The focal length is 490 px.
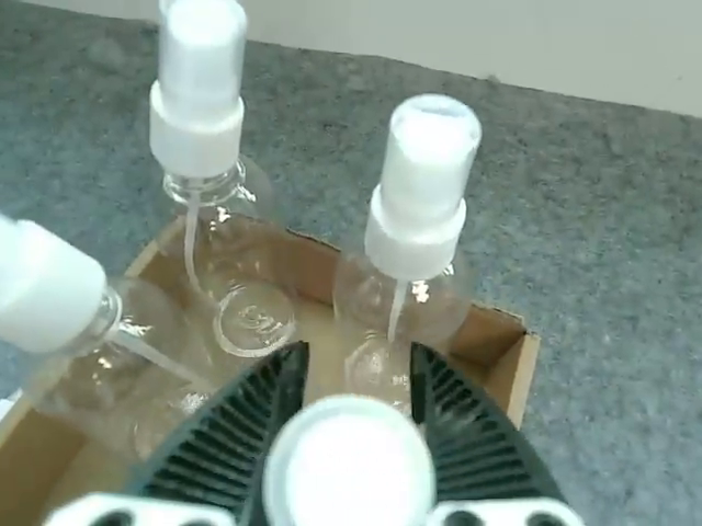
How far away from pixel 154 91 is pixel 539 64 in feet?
0.87

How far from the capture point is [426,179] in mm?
95

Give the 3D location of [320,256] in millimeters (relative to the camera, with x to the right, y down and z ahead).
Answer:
(-18, -3, 206)

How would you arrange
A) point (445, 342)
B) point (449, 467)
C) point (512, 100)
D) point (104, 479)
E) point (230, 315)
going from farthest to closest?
point (512, 100), point (230, 315), point (104, 479), point (445, 342), point (449, 467)

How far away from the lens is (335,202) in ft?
0.87

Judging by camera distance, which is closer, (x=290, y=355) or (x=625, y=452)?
(x=290, y=355)

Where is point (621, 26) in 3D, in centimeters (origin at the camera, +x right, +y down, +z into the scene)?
(14.8, -13.6, 28.4)

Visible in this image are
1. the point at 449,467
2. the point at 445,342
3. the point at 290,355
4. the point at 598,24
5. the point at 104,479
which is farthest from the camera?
the point at 598,24

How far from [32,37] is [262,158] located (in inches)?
7.90

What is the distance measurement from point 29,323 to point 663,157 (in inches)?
12.62

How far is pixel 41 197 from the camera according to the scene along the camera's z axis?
26.0 centimetres

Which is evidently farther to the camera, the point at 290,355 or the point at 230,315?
the point at 230,315

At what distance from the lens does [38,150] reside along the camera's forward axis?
10.99 inches

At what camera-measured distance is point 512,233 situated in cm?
25.8

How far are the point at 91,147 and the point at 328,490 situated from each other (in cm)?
27.5

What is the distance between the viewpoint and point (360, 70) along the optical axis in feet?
1.07

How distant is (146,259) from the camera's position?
19.4 centimetres

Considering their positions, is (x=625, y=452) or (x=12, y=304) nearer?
(x=12, y=304)

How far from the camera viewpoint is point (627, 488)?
7.59 inches

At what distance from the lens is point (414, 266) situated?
0.12m

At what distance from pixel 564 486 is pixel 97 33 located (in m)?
0.39

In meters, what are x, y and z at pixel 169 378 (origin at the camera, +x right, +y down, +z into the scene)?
(-0.053, 0.032, 0.136)

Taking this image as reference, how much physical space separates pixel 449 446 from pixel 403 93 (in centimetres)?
26.8
